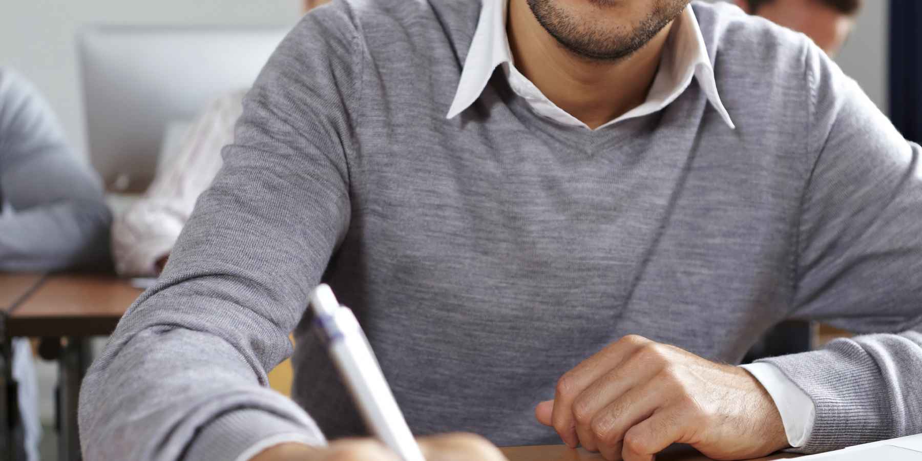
the spot at pixel (x=377, y=87) depth from viewpoint:
6.2 feet.
true distance the spot at pixel (x=377, y=87) to the computer monitor at (x=156, y=87):
4.2 feet.
sensor-to-computer monitor distance:
10.0 feet.
the spot at pixel (x=95, y=250) z-depth:
9.7 feet.
distance camera to the spot at pixel (x=400, y=32):
6.4 feet.
the spot at pixel (x=735, y=168) to the spot at pixel (x=400, y=32) straight line:
1.6 feet.
depth reading for the spot at pixel (x=735, y=168):
6.4 feet.
